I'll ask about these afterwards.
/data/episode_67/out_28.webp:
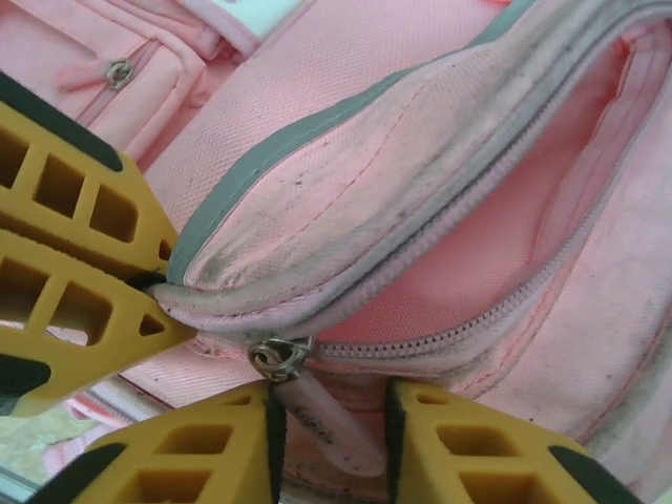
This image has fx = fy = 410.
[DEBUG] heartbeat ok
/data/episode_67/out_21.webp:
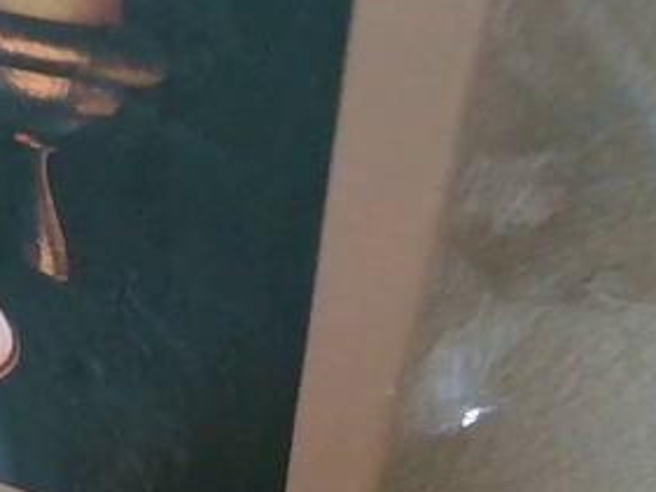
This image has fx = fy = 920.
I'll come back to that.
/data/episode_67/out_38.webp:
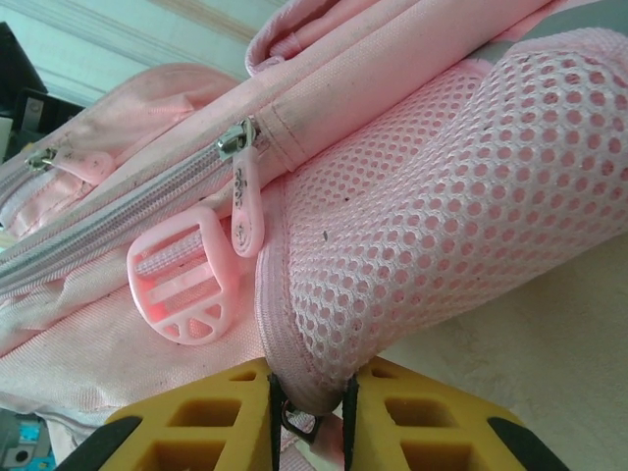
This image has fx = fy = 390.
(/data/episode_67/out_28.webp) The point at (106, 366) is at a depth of 7.9 centimeters.
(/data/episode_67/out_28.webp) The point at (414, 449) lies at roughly 6.4 centimeters from the camera.
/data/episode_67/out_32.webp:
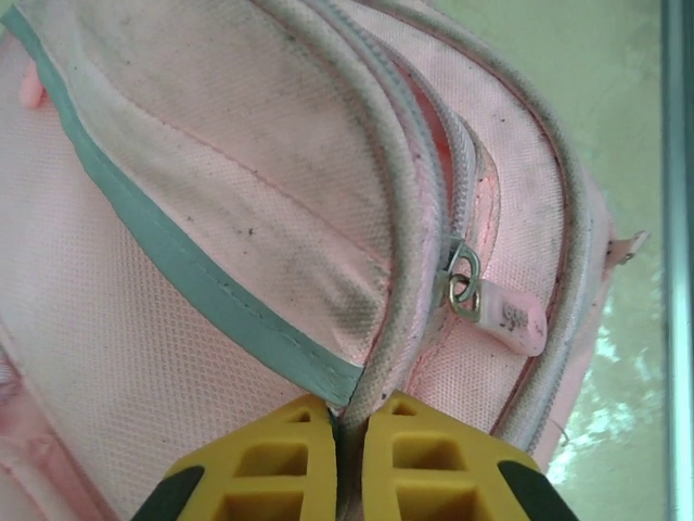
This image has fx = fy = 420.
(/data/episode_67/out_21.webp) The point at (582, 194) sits 6.4 centimeters from the camera.
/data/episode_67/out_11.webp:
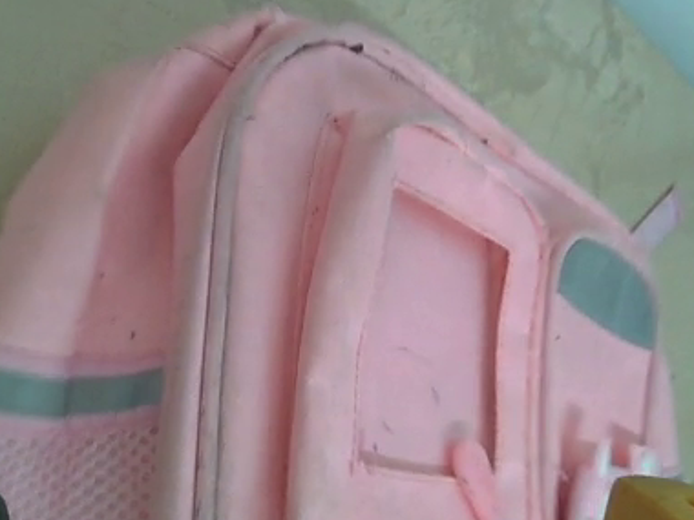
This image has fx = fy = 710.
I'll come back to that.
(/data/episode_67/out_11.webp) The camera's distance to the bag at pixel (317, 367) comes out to 17.5 centimeters.
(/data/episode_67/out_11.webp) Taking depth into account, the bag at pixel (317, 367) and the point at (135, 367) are 4.4 centimeters apart.
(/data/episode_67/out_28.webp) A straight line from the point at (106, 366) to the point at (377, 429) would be 5.7 centimeters long.
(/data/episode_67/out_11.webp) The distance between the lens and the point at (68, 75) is 21.6 centimeters.
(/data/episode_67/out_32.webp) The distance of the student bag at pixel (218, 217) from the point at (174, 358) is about 3.4 centimeters.
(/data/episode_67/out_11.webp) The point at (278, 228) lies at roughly 17.5 centimeters from the camera.
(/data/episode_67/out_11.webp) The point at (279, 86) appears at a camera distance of 18.3 centimeters.
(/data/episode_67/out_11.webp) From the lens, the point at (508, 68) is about 40.9 centimeters away.
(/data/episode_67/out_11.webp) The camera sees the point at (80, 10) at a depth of 22.1 centimeters.
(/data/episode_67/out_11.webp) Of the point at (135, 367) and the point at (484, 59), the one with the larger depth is the point at (484, 59).
